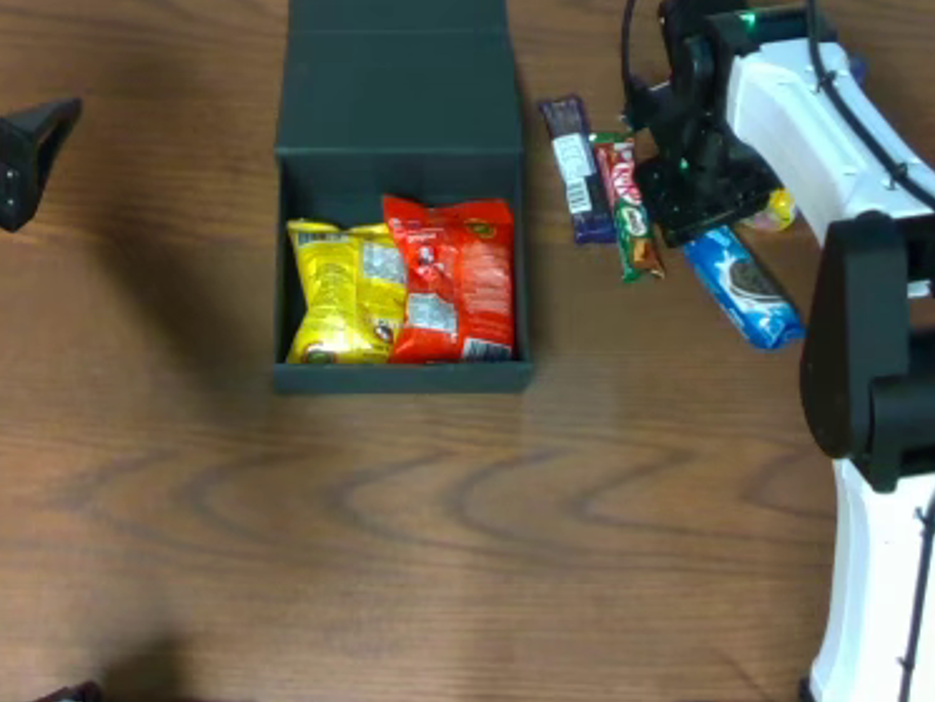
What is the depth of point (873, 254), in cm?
53.4
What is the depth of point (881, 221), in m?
0.55
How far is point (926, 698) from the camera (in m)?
0.66
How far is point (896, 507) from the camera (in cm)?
58.5
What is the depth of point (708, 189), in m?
0.84
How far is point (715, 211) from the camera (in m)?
0.86
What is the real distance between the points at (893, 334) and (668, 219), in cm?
33.4
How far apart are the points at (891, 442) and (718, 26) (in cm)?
28.7
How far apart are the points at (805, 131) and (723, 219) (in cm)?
24.8
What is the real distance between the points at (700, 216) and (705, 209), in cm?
0.8
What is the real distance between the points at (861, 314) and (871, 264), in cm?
2.4
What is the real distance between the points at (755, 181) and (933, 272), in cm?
30.5
